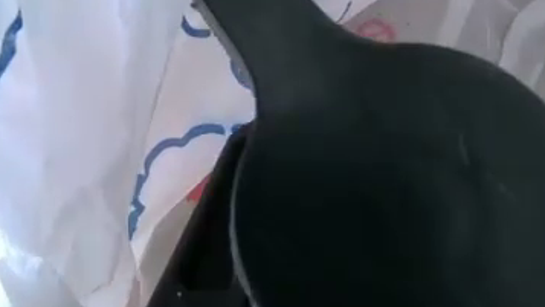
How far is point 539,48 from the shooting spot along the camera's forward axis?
0.187m

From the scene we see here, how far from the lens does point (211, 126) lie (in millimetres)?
152

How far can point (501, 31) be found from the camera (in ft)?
0.661

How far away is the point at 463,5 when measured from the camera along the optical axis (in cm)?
20.8

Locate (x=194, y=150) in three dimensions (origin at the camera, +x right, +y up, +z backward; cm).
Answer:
(-2.3, 0.1, -15.1)

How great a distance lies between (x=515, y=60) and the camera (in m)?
0.197

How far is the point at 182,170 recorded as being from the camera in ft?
0.500

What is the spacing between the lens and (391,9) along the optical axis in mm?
210

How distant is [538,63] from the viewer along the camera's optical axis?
0.186 metres

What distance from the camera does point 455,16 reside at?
20.7 cm

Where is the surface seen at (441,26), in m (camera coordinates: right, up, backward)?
(0.072, 0.054, -0.207)
